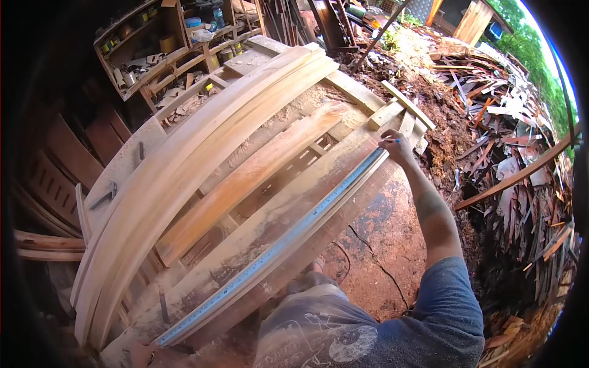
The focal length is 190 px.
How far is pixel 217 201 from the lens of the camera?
1.833 ft

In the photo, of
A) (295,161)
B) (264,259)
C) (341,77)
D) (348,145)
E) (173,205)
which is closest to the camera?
(264,259)

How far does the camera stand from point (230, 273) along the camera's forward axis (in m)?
0.485

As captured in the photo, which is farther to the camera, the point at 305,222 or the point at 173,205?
the point at 173,205

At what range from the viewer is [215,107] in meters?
0.548

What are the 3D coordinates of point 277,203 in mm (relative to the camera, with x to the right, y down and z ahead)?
(-69, 44, 579)

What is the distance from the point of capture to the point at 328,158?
642 mm

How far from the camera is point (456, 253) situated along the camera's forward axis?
0.870 feet

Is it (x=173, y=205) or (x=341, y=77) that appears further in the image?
(x=341, y=77)

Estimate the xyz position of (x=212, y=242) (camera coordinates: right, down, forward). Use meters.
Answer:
(-0.413, 0.249, 0.800)

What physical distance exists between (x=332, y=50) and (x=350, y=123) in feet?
6.541

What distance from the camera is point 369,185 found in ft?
2.036

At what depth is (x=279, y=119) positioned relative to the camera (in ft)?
2.428

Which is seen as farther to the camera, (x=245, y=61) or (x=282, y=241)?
(x=245, y=61)

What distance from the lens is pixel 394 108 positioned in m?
0.723

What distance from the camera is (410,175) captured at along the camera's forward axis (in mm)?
414

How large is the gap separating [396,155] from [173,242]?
2.344ft

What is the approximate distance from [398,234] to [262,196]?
3.968ft

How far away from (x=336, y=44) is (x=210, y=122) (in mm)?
2599

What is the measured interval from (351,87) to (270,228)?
0.752 m

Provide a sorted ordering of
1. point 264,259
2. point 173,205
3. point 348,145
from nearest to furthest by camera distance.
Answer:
point 264,259 → point 173,205 → point 348,145

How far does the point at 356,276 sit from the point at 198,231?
3.895 ft

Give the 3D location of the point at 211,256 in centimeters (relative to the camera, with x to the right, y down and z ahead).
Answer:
(-26.3, 19.8, 49.2)
